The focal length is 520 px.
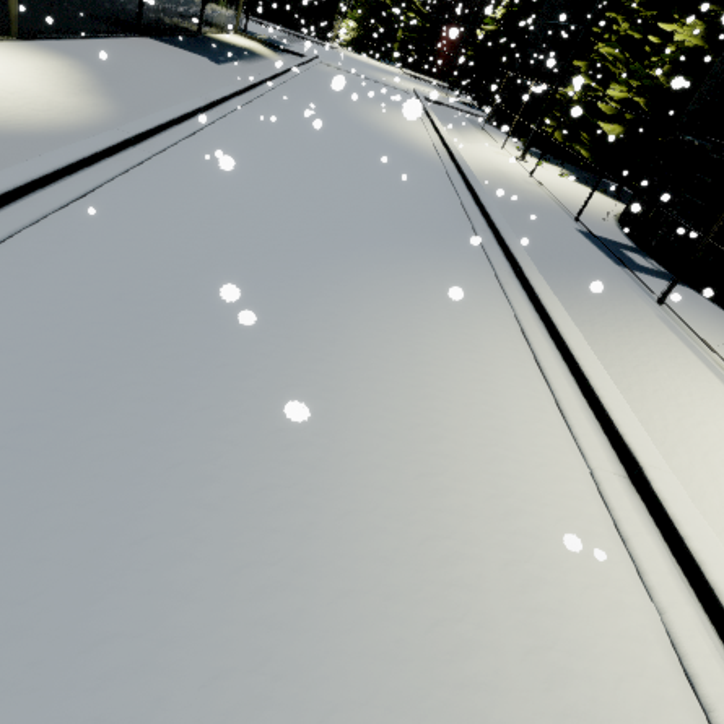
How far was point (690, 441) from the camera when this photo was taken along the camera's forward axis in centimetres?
708

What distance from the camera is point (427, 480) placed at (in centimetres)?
464

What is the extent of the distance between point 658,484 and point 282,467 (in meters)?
3.61

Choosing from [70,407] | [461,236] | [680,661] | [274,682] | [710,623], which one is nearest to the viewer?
[274,682]

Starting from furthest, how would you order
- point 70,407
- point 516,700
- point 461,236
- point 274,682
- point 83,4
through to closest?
point 83,4, point 461,236, point 70,407, point 516,700, point 274,682

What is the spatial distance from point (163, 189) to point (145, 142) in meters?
2.07

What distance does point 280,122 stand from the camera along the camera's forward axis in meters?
14.4

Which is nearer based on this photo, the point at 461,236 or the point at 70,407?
the point at 70,407

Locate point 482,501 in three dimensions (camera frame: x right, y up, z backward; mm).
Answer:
(987, -1151, -4673)

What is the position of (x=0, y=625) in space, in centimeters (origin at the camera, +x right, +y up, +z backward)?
(-184, -133, -261)

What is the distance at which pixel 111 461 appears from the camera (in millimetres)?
3591

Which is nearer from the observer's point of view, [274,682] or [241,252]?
[274,682]

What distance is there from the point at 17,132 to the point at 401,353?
7655mm

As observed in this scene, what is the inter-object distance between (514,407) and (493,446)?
3.00ft

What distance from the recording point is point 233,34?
30.4 meters

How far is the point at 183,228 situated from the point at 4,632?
5.37m

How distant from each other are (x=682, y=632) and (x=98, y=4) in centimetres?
2074

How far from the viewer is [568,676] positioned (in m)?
3.69

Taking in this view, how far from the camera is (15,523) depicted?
119 inches

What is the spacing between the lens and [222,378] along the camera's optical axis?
469 cm

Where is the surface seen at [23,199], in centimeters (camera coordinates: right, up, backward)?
(-415, 200, -582)

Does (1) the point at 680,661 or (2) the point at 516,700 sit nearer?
(2) the point at 516,700

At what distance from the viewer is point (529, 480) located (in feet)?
17.0
